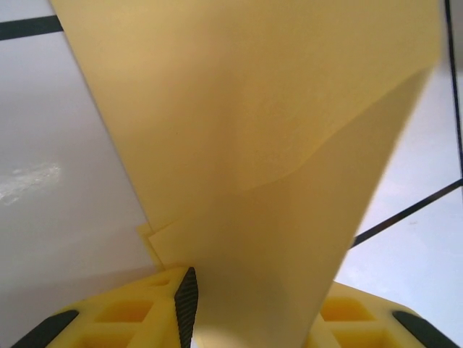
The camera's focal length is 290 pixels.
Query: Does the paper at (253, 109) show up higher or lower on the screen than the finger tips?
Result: higher
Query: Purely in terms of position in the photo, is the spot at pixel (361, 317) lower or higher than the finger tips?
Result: lower
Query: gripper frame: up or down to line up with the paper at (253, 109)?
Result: up
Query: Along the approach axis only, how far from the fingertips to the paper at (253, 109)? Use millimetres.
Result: 27
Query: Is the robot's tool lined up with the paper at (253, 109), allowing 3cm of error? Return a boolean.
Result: false
